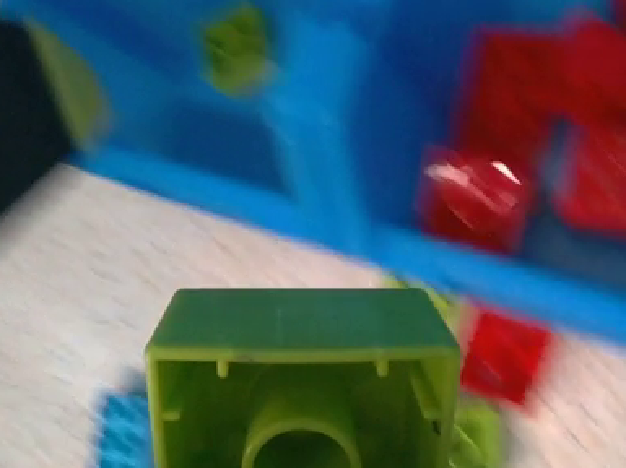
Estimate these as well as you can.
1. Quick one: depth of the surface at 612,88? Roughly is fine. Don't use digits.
twenty-one centimetres
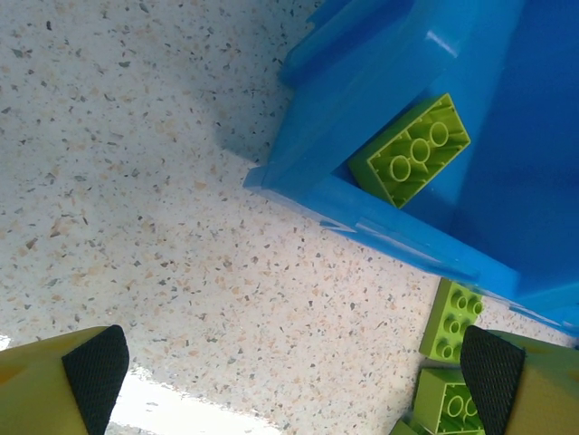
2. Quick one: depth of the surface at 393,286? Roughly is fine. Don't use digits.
twenty-one centimetres
